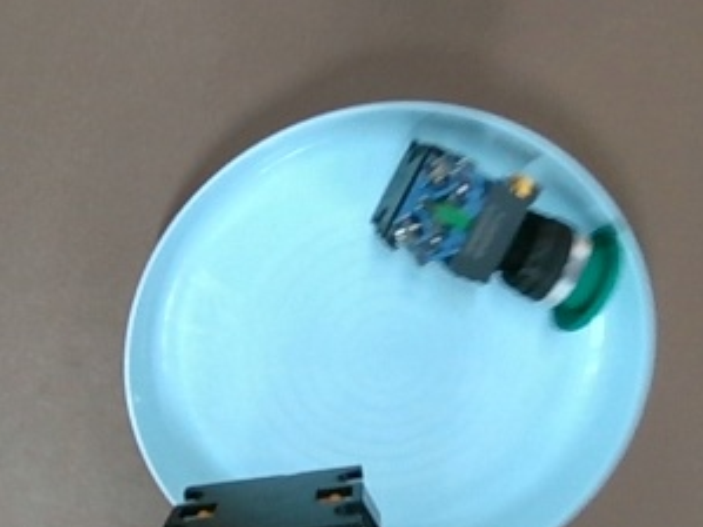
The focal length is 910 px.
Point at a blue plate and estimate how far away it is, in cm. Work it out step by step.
Position in the image: (295, 344)
Opposite edges: (154, 252), (643, 404)
Span in the image = sqrt((643 - 154)^2 + (404 - 252)^2) = 512 px
Real span: about 18.4 cm
Distance from the camera = focal length * real span / span in the image = 910 * 18.4 / 512 = 32.7 cm
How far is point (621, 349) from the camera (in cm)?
33.2
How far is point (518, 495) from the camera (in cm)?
35.8
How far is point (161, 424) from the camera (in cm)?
32.8
